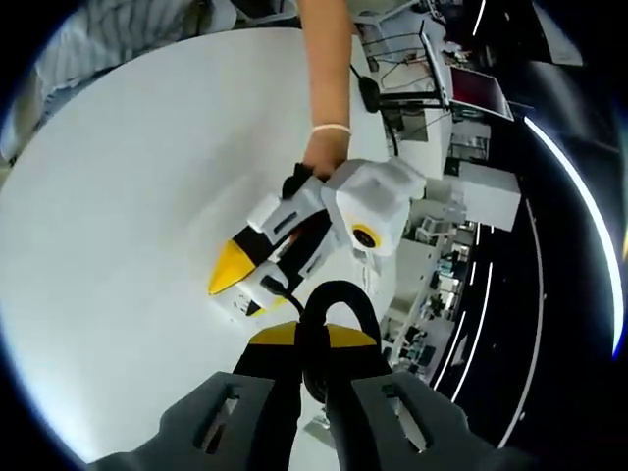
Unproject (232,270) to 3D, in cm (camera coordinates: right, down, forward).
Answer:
(-7.1, 3.0, 17.3)

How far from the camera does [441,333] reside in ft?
14.77

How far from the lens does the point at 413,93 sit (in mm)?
673

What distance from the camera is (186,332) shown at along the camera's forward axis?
0.23 meters

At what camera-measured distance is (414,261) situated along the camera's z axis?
2.73 meters

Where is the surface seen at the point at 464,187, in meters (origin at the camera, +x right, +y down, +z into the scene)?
(3.414, -1.076, 3.655)

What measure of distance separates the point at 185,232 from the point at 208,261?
5.1 cm

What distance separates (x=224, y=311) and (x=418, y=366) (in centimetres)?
582.5

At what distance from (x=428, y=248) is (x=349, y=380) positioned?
3.21 meters

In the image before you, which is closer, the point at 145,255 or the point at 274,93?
the point at 145,255

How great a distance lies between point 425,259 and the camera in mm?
2686

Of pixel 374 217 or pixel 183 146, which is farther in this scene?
pixel 183 146

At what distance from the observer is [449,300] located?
457.6 centimetres

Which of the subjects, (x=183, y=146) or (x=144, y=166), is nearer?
(x=144, y=166)

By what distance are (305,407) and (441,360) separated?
18.665 feet

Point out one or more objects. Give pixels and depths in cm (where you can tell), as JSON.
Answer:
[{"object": "table", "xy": [118, 196]}, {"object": "charger", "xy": [234, 306], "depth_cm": 28.1}]

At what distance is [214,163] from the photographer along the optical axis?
0.22m

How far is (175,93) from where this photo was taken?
0.502 feet
